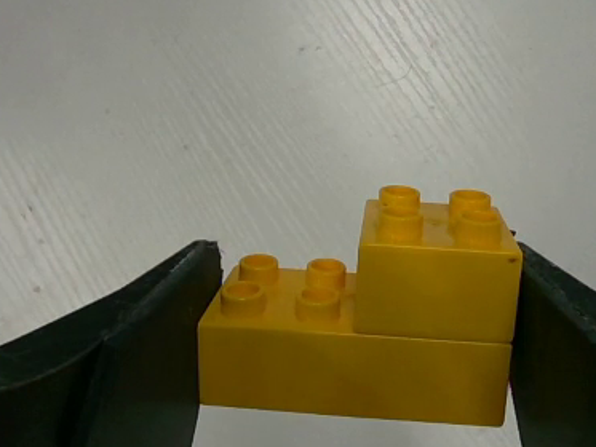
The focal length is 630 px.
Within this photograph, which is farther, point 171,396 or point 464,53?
point 464,53

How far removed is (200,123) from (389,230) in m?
0.177

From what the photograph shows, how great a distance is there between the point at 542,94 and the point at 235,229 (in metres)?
0.150

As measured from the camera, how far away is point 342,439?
0.271 metres

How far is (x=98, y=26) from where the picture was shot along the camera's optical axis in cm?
29.0

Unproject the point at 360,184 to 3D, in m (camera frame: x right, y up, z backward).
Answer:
(0.028, 0.017, -0.277)

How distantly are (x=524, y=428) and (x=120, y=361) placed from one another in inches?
2.97

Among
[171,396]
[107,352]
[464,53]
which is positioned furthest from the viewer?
[464,53]

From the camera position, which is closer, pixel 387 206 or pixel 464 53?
pixel 387 206

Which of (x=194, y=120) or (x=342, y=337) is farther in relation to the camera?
(x=194, y=120)

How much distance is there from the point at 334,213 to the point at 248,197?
0.039 m

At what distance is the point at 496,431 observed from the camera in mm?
266

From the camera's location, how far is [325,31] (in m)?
0.282

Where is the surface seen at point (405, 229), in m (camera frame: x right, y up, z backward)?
(0.021, -0.001, -0.125)

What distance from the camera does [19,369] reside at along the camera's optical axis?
3.17 inches

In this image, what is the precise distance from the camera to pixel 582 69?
27.1 centimetres

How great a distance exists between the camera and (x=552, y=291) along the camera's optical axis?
10.5cm

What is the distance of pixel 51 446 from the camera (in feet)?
0.252

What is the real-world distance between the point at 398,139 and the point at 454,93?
0.033m

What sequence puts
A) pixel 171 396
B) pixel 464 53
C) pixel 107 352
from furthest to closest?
pixel 464 53
pixel 171 396
pixel 107 352

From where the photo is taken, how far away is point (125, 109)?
0.287 metres

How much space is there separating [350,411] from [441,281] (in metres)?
0.035

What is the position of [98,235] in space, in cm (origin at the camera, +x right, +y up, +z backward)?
(-8.7, -0.5, -28.5)
